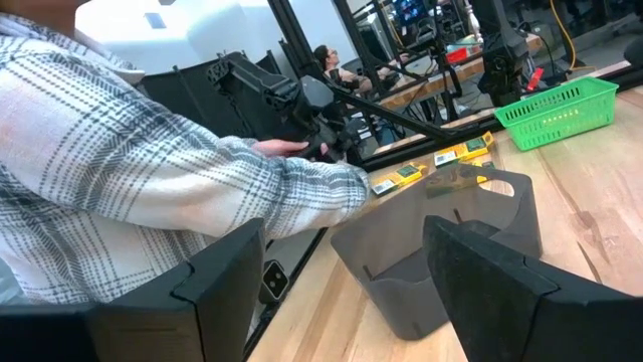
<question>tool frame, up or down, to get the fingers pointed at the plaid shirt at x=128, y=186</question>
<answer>down</answer>
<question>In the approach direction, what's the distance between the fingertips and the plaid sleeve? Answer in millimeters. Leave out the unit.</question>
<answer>212</answer>
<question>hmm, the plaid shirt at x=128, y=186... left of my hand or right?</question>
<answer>left</answer>
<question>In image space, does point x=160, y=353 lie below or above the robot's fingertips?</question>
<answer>below</answer>
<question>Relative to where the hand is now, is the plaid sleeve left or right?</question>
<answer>left</answer>
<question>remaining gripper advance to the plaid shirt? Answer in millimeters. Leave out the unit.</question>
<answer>207</answer>
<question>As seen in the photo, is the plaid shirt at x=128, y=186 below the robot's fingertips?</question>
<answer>no</answer>
